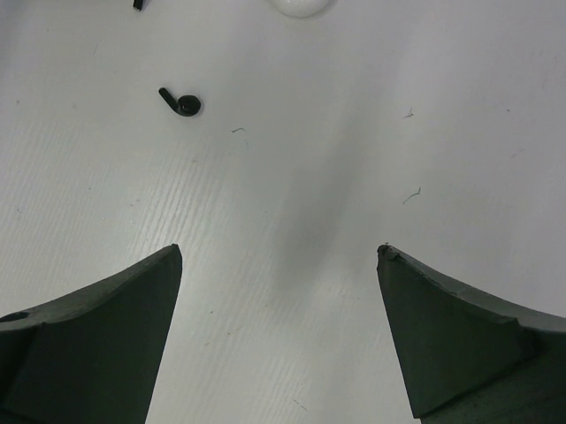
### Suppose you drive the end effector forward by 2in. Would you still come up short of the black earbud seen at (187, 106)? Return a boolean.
True

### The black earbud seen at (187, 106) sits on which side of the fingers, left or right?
Left

